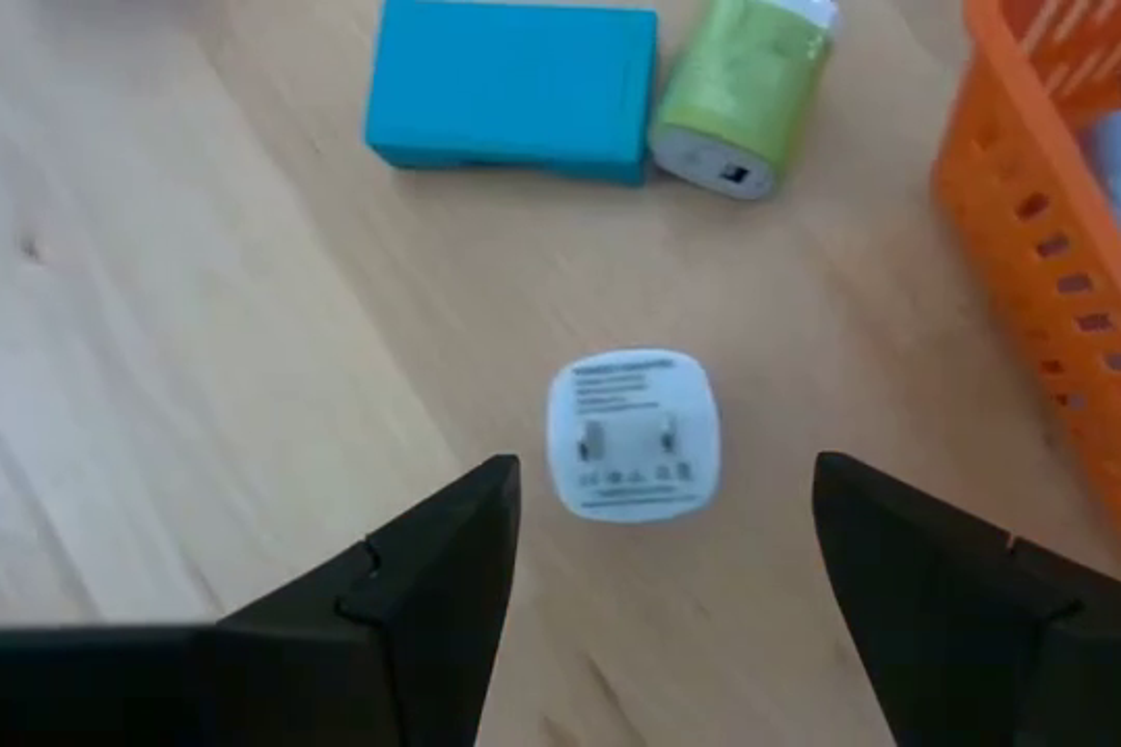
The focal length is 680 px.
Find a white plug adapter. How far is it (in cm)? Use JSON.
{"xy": [636, 432], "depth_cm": 11.7}
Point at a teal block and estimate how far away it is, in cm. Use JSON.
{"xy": [511, 88], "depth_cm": 14.5}
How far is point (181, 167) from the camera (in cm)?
17.0
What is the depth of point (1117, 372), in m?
0.108
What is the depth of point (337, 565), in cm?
6.8
